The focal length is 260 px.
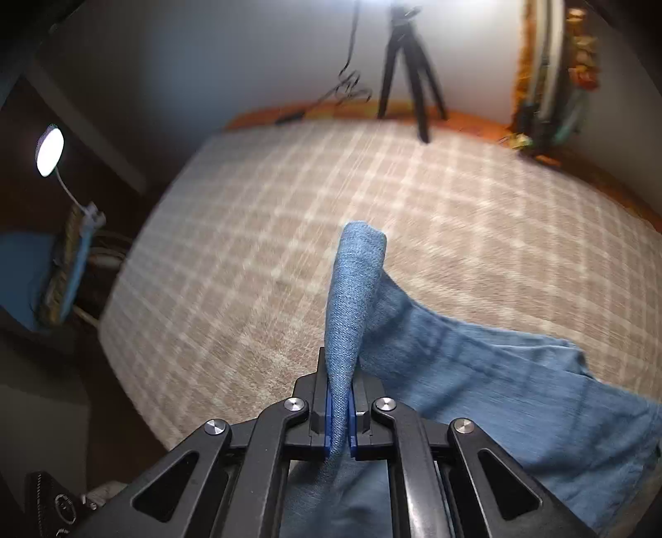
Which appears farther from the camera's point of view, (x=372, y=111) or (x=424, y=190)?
(x=372, y=111)

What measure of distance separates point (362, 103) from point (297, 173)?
185 millimetres

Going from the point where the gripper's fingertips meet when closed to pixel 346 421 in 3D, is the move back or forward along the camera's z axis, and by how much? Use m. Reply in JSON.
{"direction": "back", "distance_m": 0.044}

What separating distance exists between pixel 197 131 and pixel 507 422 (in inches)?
39.38

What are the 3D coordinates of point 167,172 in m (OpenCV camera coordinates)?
(-0.871, -0.598, 1.031)

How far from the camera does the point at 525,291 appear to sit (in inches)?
8.07

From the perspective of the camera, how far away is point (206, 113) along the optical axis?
55.0 cm

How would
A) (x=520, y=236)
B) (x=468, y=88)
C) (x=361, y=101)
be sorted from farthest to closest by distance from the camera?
(x=361, y=101), (x=468, y=88), (x=520, y=236)

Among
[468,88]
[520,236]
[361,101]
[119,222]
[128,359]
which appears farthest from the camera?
[119,222]

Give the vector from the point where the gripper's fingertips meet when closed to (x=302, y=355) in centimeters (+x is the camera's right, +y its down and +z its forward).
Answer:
(-3.1, 2.9, 10.7)

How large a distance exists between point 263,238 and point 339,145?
0.602 ft

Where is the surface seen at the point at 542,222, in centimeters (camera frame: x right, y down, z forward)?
(25.0, -7.7, 22.3)

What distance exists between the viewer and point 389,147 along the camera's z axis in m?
0.316

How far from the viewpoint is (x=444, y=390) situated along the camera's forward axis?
0.607 ft

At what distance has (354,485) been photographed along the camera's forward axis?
0.553 ft

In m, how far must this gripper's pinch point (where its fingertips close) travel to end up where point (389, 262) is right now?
0.149

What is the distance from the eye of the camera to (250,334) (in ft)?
0.850

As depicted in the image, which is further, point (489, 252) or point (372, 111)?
point (372, 111)

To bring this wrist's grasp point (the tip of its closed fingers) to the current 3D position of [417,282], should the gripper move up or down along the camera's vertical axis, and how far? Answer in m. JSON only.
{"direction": "up", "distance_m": 0.041}

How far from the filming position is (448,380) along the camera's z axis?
0.615ft

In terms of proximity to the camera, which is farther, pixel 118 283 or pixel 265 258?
pixel 118 283

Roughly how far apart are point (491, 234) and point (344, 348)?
229mm

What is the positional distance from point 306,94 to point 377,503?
25.06 inches

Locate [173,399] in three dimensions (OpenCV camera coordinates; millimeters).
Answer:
(-203, 144, 256)

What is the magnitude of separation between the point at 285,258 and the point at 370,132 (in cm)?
23.8

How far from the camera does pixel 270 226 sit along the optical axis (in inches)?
12.27

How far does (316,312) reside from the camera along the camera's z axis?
252 millimetres
